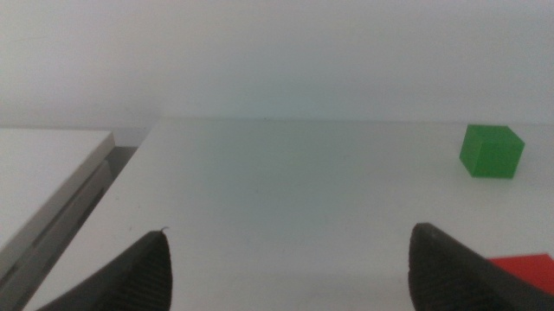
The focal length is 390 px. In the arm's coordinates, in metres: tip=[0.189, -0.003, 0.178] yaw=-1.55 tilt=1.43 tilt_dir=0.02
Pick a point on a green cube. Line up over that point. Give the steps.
Green cube: at (492, 151)
Where the gripper would land: below the picture
Gap right in the picture ≈ 0.258 m
Gap up in the picture ≈ 0.319 m
Picture right, in the arm's axes = (cos(yaw), sin(yaw)) = (cos(-1.55), sin(-1.55)) = (0.021, -1.000)
Picture up, in the arm's axes = (-sin(yaw), cos(yaw)) = (1.000, 0.021)
Move = gap right · picture right + gap up · picture up = 0.258 · (0.021, -1.000) + 0.319 · (1.000, 0.021) = (0.324, -0.251) m
Goal = tip + move = (0.189, -0.003) + (0.324, -0.251) = (0.513, -0.254) m
Length of the move = √(0.324² + (-0.251)²) = 0.410 m
Lined up to begin with (within 0.02 m)? 0.410 ≥ 0.02, so no
